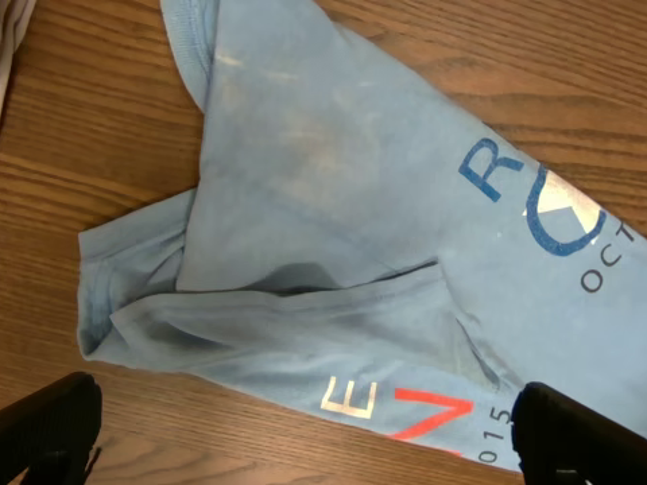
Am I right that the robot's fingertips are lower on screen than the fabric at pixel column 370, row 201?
yes
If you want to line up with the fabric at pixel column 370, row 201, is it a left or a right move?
right
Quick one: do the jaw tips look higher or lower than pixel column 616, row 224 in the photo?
lower
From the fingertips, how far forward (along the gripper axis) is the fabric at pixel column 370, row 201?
172 mm
